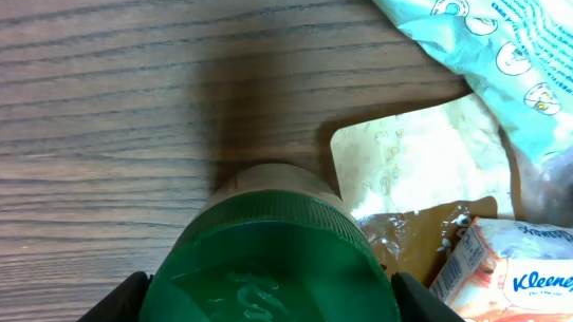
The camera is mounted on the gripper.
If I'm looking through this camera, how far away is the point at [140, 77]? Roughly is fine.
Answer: I'd say 14 centimeters.
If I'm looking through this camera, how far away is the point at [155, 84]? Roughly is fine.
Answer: I'd say 15 centimeters.
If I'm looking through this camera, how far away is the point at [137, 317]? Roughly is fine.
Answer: I'd say 8 centimeters.
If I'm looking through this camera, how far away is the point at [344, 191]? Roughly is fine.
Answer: I'd say 15 centimeters.
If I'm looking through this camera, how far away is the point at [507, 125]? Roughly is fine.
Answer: I'd say 15 centimeters.
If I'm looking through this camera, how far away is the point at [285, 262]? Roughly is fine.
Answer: I'd say 8 centimeters.
